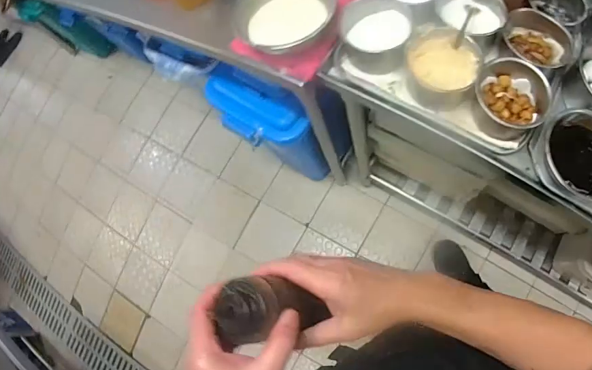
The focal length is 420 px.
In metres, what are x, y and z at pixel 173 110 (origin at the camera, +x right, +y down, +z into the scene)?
(-0.589, -0.363, 1.932)

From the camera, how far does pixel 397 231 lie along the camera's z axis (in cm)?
153.4

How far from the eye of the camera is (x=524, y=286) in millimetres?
1401

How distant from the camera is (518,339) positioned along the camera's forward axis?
32.0 centimetres

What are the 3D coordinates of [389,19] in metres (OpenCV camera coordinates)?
(0.145, -0.285, 0.660)

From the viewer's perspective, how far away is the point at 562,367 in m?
0.296

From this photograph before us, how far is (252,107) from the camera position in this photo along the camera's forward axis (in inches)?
41.38

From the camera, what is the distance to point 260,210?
163.7 cm

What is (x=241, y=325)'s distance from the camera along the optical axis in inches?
13.75

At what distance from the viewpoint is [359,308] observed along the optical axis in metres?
0.382

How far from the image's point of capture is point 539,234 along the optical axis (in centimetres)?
125.6
